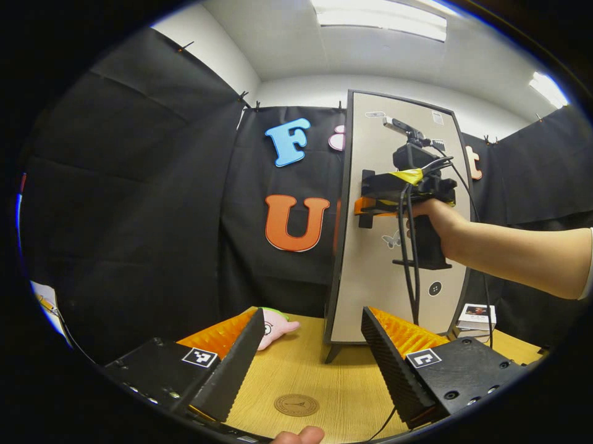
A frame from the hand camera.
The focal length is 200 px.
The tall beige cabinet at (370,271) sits 41.3 centimetres from the camera.
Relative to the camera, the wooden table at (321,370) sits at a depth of 39.4 centimetres.
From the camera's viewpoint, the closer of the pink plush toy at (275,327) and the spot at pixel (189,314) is the pink plush toy at (275,327).
